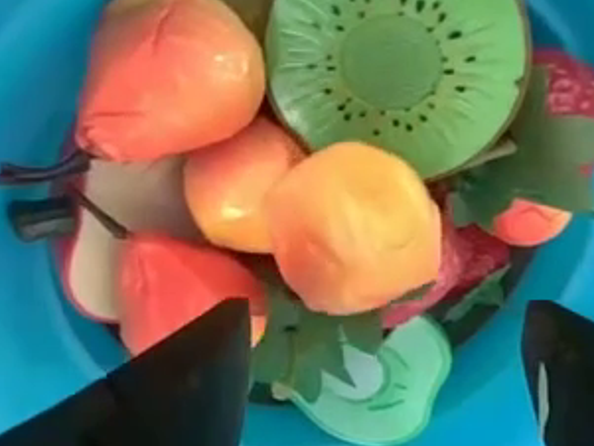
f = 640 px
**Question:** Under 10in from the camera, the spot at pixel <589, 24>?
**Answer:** yep

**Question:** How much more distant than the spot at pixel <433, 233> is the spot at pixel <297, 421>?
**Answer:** 3.0in

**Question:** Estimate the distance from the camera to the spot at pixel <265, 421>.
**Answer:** 7.5in

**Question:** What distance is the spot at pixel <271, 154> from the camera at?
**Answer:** 4.7in

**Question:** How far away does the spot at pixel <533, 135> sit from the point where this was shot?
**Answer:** 4.9in

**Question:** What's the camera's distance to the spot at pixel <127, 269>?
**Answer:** 5.3in

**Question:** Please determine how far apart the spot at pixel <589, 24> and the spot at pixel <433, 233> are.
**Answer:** 2.4in

